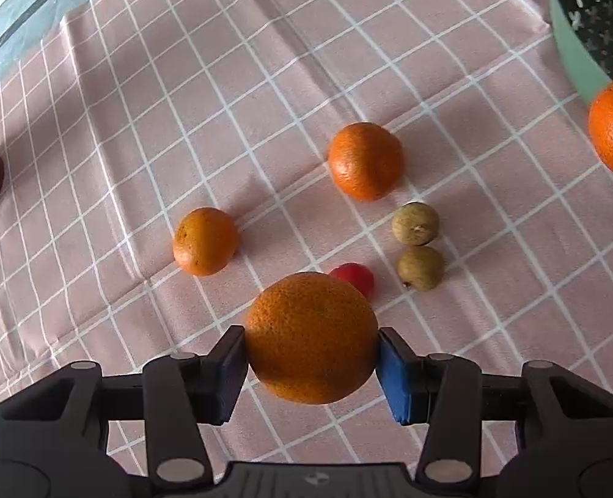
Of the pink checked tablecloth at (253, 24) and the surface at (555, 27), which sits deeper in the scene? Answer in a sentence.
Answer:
Ranking the pink checked tablecloth at (253, 24) and the surface at (555, 27) by depth, the farther comes out as the pink checked tablecloth at (253, 24).
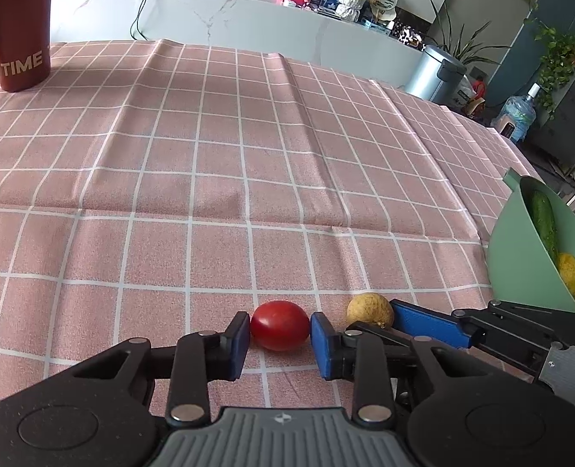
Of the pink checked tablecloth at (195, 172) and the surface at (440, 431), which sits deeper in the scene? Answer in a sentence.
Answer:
Ranking the pink checked tablecloth at (195, 172) and the surface at (440, 431) by depth, the farther comes out as the pink checked tablecloth at (195, 172).
